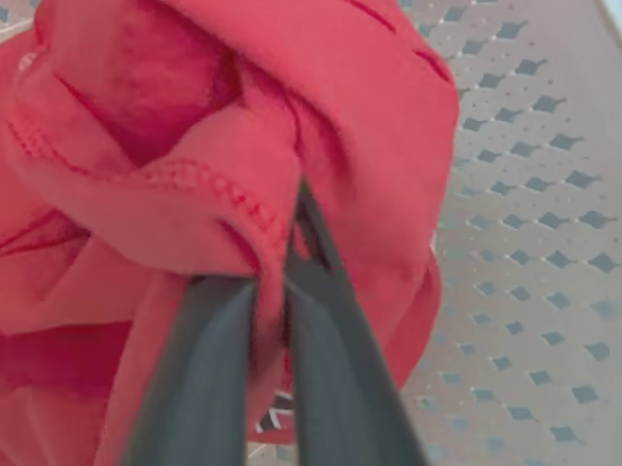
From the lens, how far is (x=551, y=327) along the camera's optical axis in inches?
6.63

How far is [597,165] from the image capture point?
0.145m

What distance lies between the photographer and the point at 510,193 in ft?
0.561

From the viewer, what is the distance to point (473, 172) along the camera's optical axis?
0.590 feet

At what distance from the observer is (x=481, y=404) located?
0.180 m

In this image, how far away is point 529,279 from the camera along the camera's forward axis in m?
0.175

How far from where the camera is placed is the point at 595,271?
15.6 centimetres

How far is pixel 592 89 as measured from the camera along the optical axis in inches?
5.37

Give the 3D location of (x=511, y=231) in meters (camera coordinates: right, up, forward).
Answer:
(0.062, 0.001, 0.176)

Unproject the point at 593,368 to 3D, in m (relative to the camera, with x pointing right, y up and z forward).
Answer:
(0.075, -0.035, 0.156)

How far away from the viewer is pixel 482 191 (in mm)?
180
